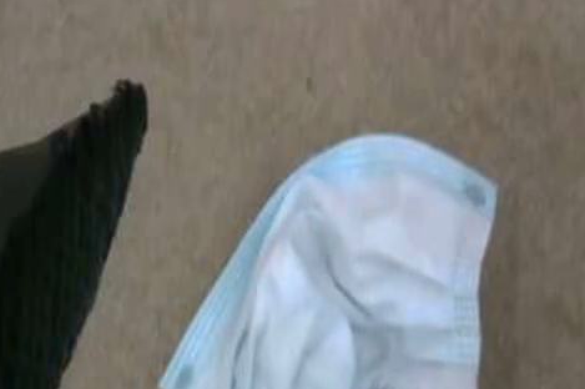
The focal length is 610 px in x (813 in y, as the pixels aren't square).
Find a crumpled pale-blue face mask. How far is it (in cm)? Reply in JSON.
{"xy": [347, 319], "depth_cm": 22.8}
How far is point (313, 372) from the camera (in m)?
0.23
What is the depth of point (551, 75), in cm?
26.9
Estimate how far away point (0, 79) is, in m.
0.30
